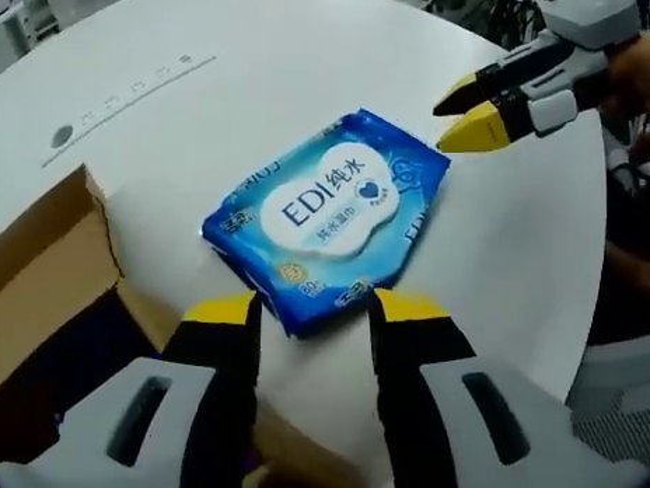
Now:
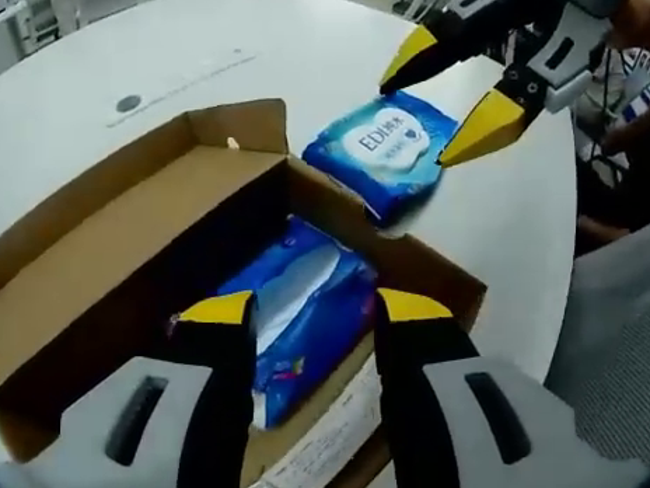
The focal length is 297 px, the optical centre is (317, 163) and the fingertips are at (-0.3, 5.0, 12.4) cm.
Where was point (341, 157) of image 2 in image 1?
[251, 239]
